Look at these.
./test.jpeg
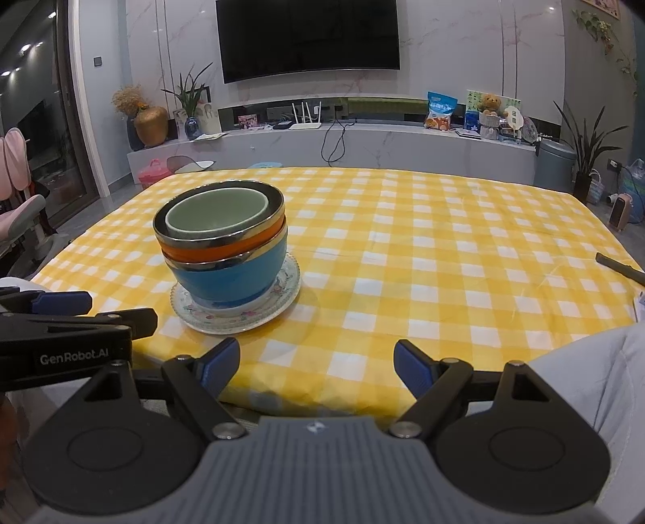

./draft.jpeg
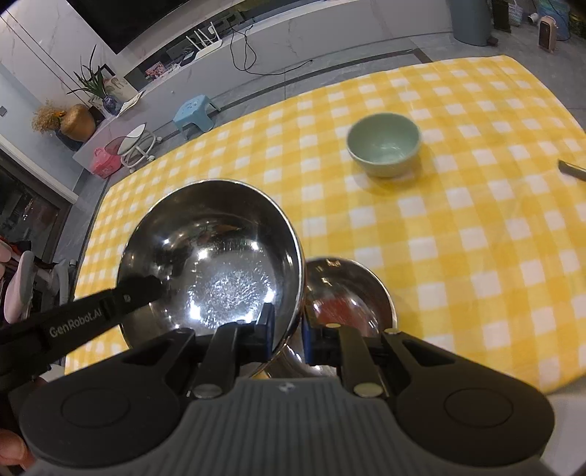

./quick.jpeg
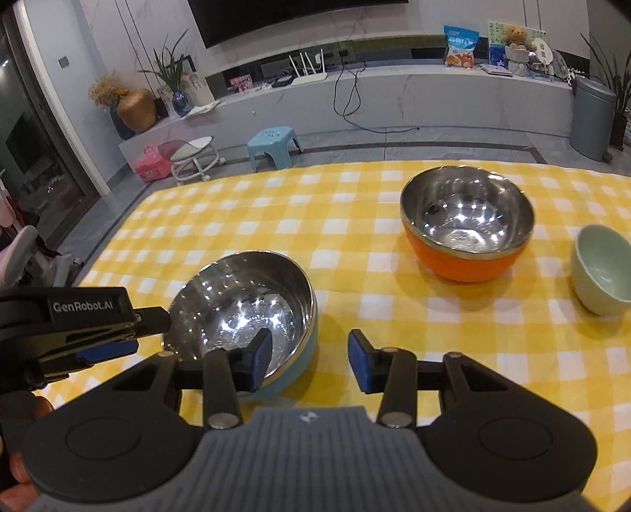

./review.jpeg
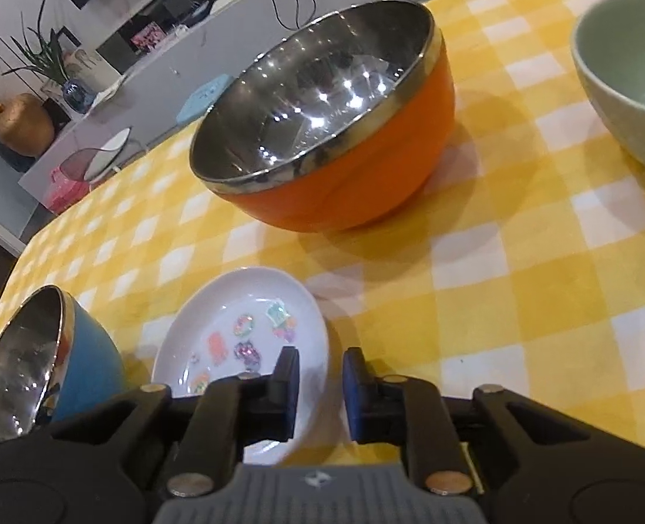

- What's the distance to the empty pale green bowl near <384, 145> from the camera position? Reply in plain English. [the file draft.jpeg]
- 13.9 inches, roughly.
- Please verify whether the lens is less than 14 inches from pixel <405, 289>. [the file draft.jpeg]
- Yep
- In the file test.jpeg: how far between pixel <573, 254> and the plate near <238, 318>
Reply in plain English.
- About 18.3 inches, straight-line.
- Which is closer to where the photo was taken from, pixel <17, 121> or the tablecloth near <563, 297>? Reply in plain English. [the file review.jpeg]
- It's the tablecloth near <563, 297>.
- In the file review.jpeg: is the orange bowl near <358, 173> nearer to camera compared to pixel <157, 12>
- Yep
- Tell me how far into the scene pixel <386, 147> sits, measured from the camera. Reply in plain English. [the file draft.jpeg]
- 13.8 inches from the camera.
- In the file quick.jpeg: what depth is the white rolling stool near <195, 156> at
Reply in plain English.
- The white rolling stool near <195, 156> sits about 54.6 inches away.
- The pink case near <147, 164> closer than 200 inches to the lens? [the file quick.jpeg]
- Yep
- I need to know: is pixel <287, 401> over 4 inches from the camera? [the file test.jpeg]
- Yep
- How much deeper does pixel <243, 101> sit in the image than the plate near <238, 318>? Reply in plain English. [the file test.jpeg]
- Depth difference is 64.8 inches.
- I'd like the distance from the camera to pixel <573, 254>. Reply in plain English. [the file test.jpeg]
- The camera is 13.1 inches from pixel <573, 254>.
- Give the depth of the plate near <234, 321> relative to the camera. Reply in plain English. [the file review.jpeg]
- About 7.5 inches.
